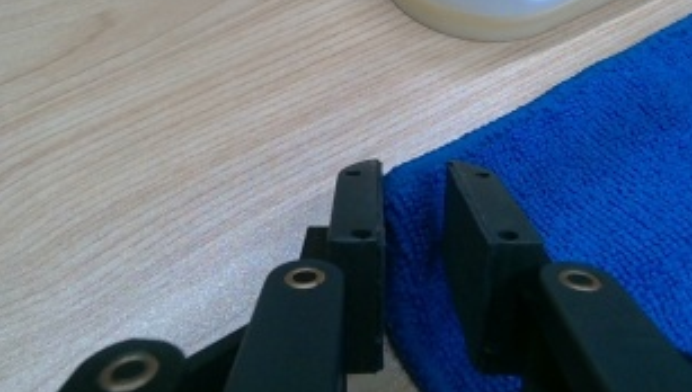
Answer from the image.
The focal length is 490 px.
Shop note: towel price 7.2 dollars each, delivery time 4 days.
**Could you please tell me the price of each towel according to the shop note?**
7.2 dollars each

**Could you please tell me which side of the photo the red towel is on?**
The towel is blue, on the right.

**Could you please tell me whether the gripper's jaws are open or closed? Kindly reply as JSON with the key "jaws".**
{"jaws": "open"}

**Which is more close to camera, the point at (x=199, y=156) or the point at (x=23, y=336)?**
the point at (x=23, y=336)

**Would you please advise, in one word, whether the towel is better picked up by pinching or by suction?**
Pinching

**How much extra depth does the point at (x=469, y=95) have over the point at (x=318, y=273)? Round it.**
6 cm

